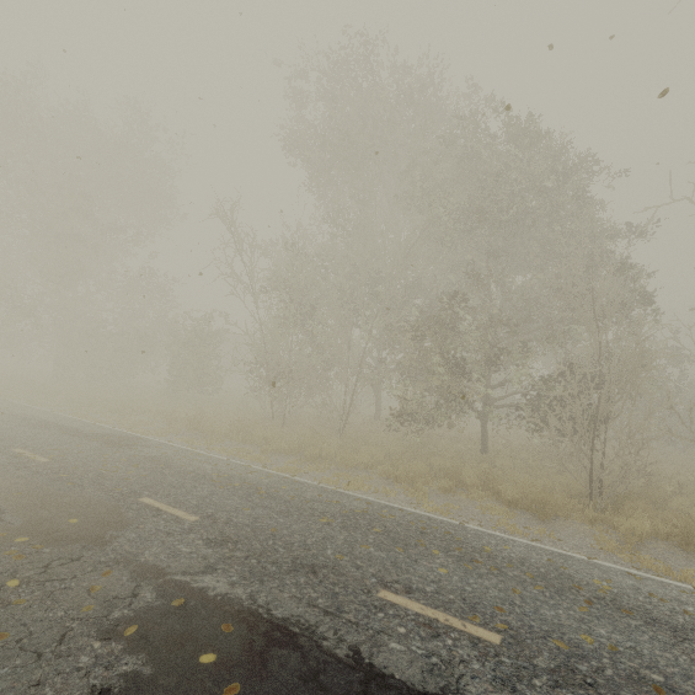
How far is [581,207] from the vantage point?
13.3 metres

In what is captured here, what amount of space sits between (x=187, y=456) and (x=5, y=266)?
24.8 metres

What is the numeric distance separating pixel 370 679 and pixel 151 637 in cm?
222

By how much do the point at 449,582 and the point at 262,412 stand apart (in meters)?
17.9

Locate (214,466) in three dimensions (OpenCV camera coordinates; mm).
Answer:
(-3430, 3124, 10259)

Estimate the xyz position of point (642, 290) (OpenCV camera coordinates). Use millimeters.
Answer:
(10285, -1943, 13346)

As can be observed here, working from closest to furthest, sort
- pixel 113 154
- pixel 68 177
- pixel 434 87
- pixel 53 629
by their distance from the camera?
1. pixel 53 629
2. pixel 434 87
3. pixel 68 177
4. pixel 113 154

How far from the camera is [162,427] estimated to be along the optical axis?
15914mm

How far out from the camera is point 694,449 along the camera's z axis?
75.2 feet

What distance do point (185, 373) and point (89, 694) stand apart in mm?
21677

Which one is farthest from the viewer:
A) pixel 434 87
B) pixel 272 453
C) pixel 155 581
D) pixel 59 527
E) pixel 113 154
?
pixel 113 154

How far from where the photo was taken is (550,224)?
43.5ft

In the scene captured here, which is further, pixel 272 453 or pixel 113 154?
pixel 113 154

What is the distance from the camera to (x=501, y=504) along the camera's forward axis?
32.7ft

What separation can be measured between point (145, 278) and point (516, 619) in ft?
92.4

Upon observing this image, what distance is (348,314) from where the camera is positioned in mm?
17359

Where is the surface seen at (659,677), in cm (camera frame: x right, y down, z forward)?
(325, 343, 381)

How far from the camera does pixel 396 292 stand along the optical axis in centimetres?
1682

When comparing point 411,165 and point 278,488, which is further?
point 411,165

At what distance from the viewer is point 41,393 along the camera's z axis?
21.1 m

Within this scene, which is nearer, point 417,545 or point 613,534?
point 417,545

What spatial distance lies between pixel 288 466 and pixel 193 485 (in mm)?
3074

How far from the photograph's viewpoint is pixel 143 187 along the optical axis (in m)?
26.2
